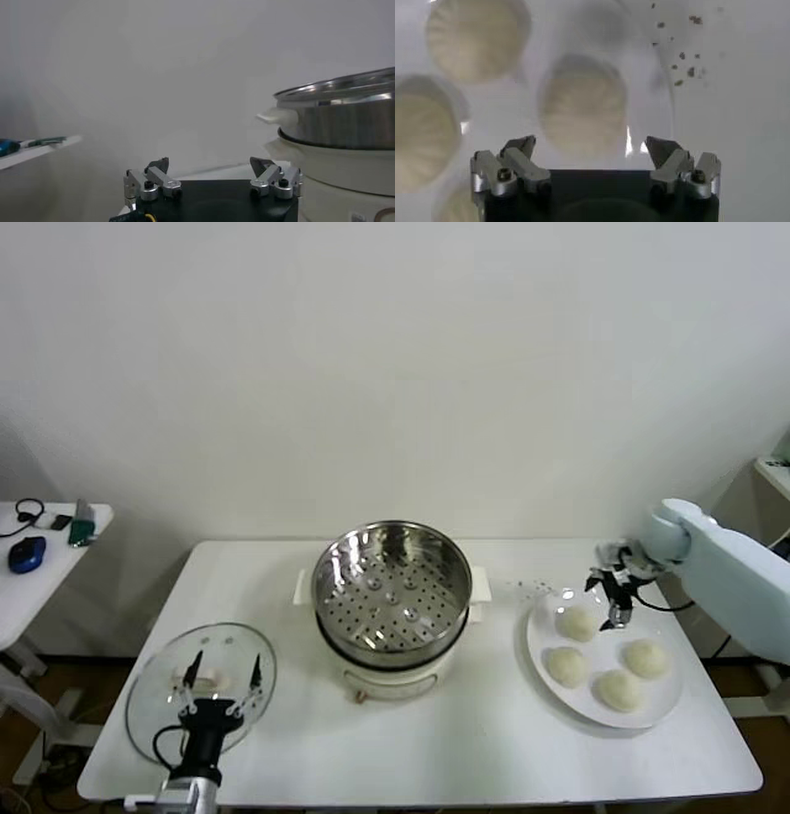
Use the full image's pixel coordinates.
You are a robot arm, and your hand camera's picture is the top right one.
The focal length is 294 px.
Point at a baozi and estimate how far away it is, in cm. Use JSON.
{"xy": [583, 109], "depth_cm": 29.5}
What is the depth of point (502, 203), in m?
0.137
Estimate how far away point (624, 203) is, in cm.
13.7
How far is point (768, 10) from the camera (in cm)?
33.2
